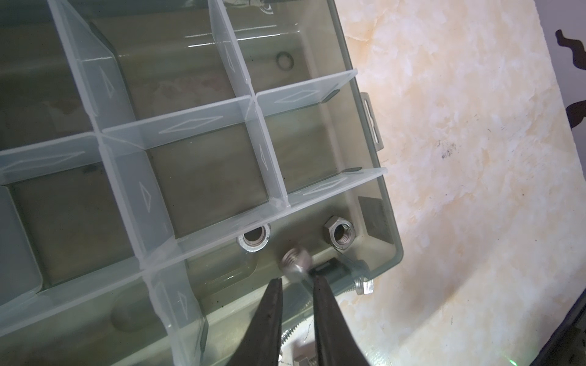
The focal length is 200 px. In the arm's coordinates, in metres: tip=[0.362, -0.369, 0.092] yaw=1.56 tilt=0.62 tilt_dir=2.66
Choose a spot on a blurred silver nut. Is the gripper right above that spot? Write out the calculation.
Blurred silver nut: pixel (296, 260)
Going straight down, the gripper lands at: (266, 251)
Offset right in the picture ≈ 0.023 m
Offset up in the picture ≈ -0.008 m
Picture right, in the arm's axes = (cos(yaw), sin(yaw)) = (cos(1.56), sin(1.56)) = (0.011, 1.000)
Picture up, in the arm's axes = (-sin(yaw), cos(yaw)) = (-1.000, 0.011)
Move = offset right * picture right + offset up * picture up = 0.023 * (0.011, 1.000) + (-0.008) * (-1.000, 0.011) = (0.008, 0.023) m
Target = tip + move = (0.362, -0.369) + (0.008, 0.023) = (0.370, -0.346) m
Length of the move = sqrt(0.008^2 + 0.023^2) = 0.024 m
Lined up (within 0.02 m)? 0.024 >= 0.02, so no
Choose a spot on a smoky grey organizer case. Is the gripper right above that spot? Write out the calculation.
Smoky grey organizer case: pixel (385, 205)
Going straight down, the gripper lands at: (266, 251)
Offset right in the picture ≈ 0.080 m
Offset up in the picture ≈ 0.034 m
Picture right, in the arm's axes = (cos(yaw), sin(yaw)) = (cos(1.56), sin(1.56)) = (0.011, 1.000)
Picture up, in the arm's axes = (-sin(yaw), cos(yaw)) = (-1.000, 0.011)
Move = offset right * picture right + offset up * picture up = 0.080 * (0.011, 1.000) + 0.034 * (-1.000, 0.011) = (-0.033, 0.080) m
Target = tip + move = (0.362, -0.369) + (-0.033, 0.080) = (0.329, -0.289) m
Length of the move = sqrt((-0.033)^2 + 0.080^2) = 0.087 m
Lined up (within 0.02 m)? 0.087 >= 0.02, so no
